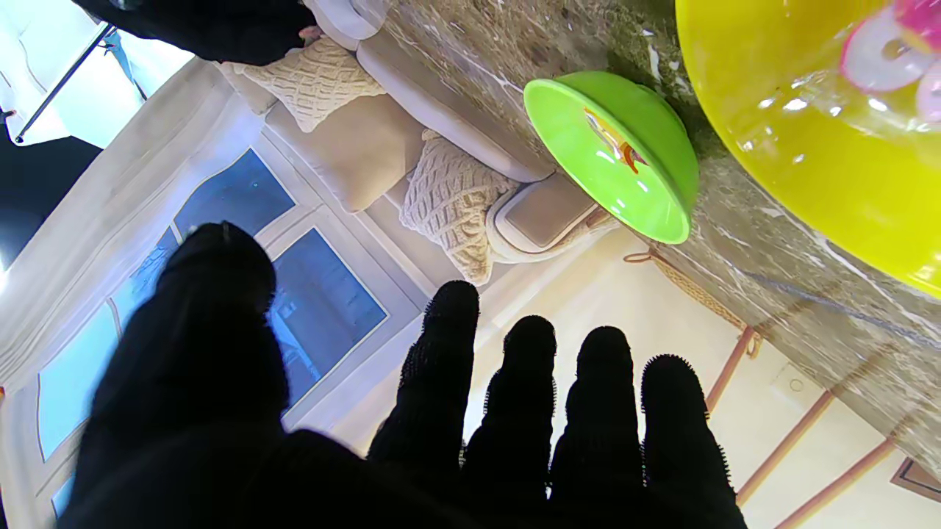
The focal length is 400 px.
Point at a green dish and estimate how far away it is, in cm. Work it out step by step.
Location: (615, 103)
Opposite edges: (557, 78), (691, 212)
Size in the image = sqrt((691 - 557)^2 + (212 - 78)^2) = 190 px
Actual size ≈ 10.6 cm
Distance from the camera = focal length * actual size / size in the image = 400 * 10.6 / 190 = 22.3 cm
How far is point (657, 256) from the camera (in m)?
0.53
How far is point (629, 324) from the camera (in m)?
0.54
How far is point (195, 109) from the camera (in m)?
0.81
